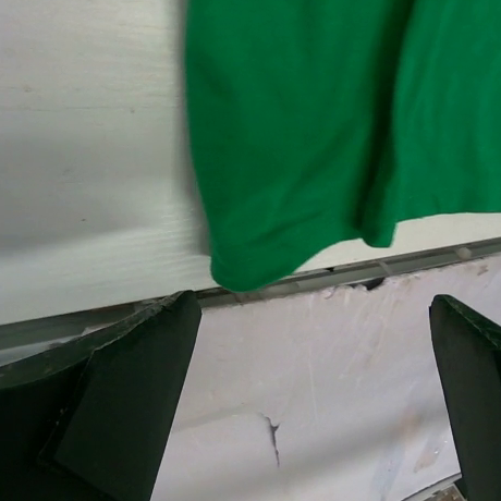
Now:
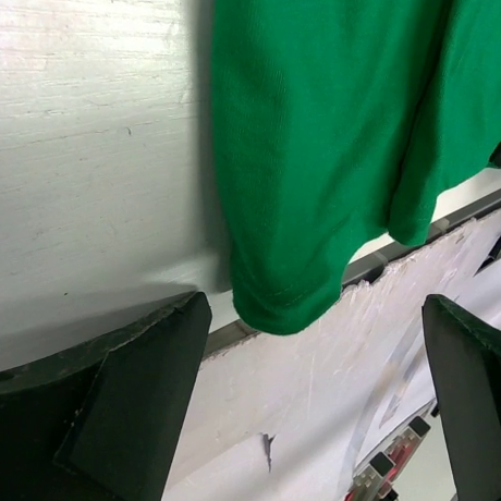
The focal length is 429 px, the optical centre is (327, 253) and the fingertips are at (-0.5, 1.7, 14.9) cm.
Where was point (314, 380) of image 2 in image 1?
[315, 376]
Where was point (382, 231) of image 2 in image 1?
[358, 234]
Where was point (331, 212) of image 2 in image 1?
[300, 205]
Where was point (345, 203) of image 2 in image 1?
[316, 199]
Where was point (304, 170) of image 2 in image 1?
[268, 162]
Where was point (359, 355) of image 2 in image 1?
[369, 367]
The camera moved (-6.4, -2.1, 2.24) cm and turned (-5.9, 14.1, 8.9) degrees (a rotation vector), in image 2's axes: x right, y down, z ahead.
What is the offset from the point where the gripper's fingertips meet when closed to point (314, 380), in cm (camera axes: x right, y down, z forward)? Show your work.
In image 1: (315, 376)
Lens distortion: small
With the camera's turn undone = (315, 376) rotated by (5.9, -14.1, -8.9) degrees = (225, 341)
Parallax in x = 225 − 314 = -89 px
Pixels from centre = 225 − 327 = -102 px
Depth = (focal length × move right − pixels from centre × move ahead) / parallax = (429 × (-6.4) − (-102) × 2.24) / (-89) = (-2745.6 − (-228.48)) / (-89) = -2517.12 / (-89) = 28.3 cm
Right of the camera = (x − centre x) × depth / focal length = (314 − 327) × 28.3 / 429 = -0.9 cm
Down from the camera = (y − centre y) × depth / focal length = (380 − 253) × 28.3 / 429 = 8.4 cm
Offset = (right, down, depth) − fingertips = (-0.9, 8.4, 28.3) − (-0.5, 1.7, 14.9) = (-0.4, 6.7, 13.4) cm
Would closing now pinch that exact spot? no
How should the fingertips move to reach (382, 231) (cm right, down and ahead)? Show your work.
In image 1: (358, 234)
Lens distortion: small
With the camera's turn undone = (358, 234) rotated by (5.9, -14.1, -8.9) degrees = (245, 192)
Parallax in x = 245 − 382 = -137 px
Pixels from centre = 245 − 327 = -82 px
Depth = (focal length × move right − pixels from centre × move ahead) / parallax = (429 × (-6.4) − (-82) × 2.24) / (-137) = (-2745.6 − (-183.68)) / (-137) = -2561.92 / (-137) = 18.7 cm
Right of the camera = (x − centre x) × depth / focal length = (382 − 327) × 18.7 / 429 = 2.4 cm
Down from the camera = (y − centre y) × depth / focal length = (231 − 253) × 18.7 / 429 = -1.0 cm
Offset = (right, down, depth) − fingertips = (2.4, -1.0, 18.7) − (-0.5, 1.7, 14.9) = (2.9, -2.7, 3.8) cm
Would closing now pinch that exact spot? no
